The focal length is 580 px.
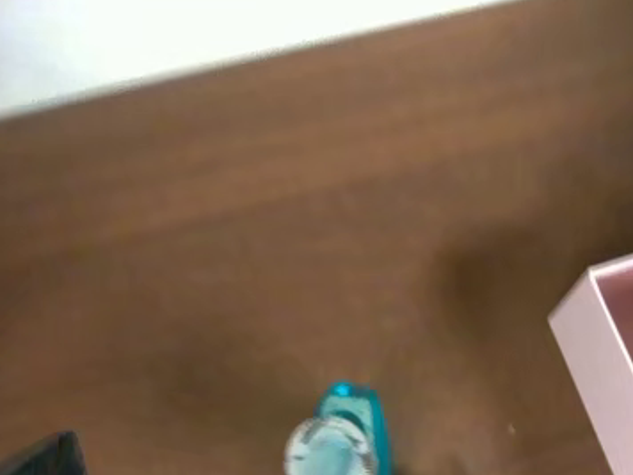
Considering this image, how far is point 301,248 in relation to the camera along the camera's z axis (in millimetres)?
444

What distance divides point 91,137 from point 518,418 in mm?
414

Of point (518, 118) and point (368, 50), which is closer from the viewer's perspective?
point (518, 118)

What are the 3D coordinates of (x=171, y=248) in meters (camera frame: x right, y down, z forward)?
(-0.111, 0.009, 0.460)

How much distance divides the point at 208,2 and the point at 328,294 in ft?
0.836

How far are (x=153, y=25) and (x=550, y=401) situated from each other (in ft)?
1.378

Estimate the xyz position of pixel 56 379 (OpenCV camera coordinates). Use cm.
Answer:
(-18.4, 10.2, 42.6)

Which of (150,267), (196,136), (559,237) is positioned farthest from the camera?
(196,136)

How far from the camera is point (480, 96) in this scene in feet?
1.581

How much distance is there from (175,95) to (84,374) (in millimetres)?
249

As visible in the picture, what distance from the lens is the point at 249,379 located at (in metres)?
0.405

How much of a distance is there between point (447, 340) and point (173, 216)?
0.236 m

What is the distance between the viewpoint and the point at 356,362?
0.399 meters

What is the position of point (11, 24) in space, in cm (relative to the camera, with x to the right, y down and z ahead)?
(-23.1, -16.3, 46.7)

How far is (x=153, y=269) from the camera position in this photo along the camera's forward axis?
1.491 feet

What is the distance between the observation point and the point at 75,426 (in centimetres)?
40.9

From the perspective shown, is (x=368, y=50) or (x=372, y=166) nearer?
(x=372, y=166)

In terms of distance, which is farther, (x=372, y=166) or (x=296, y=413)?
(x=372, y=166)

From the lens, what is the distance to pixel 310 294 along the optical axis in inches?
16.80

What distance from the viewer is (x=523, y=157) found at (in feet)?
1.477

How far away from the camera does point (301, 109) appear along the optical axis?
1.647 feet

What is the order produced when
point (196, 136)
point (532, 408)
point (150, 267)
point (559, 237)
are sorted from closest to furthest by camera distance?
point (532, 408) → point (559, 237) → point (150, 267) → point (196, 136)

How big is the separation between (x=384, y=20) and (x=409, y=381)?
325mm
